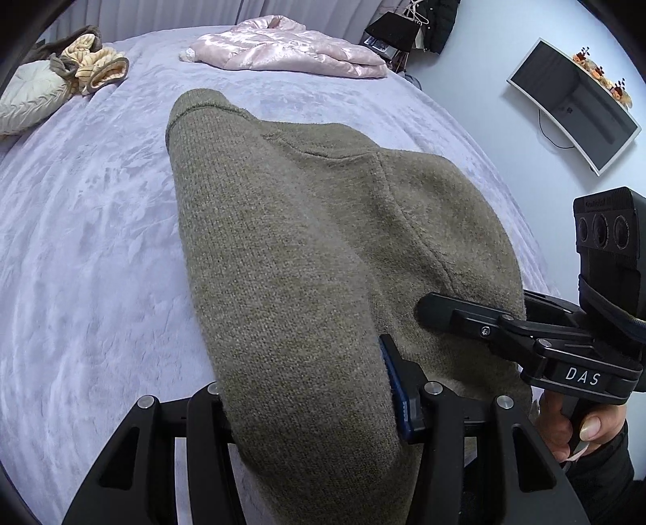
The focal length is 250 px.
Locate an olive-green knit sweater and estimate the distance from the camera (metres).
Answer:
(290, 242), 0.092 metres

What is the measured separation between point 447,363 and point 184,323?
0.646 feet

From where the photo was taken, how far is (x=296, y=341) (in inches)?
2.88

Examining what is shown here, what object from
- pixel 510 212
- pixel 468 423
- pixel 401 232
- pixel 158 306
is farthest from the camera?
pixel 510 212

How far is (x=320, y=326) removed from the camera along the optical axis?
0.08 meters

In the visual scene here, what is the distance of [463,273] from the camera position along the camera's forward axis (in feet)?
0.38

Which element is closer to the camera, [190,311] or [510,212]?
[190,311]

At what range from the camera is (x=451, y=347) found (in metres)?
0.12

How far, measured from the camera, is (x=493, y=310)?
0.333 feet

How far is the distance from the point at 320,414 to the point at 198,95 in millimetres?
162

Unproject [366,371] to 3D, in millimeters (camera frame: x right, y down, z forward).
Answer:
(13, 31, 76)

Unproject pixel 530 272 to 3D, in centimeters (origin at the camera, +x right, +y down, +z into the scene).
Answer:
(41.9, -0.8, 38.4)

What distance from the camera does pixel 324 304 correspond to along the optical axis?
0.09 meters

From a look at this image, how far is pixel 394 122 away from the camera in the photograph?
478 millimetres

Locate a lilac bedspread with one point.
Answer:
(80,242)

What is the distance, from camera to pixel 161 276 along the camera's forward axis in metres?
0.20

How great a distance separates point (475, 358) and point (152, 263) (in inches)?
10.47

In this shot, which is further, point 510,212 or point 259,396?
point 510,212

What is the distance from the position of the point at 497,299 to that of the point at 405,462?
3.55 inches

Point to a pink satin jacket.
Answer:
[290,53]

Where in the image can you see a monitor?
(573, 105)
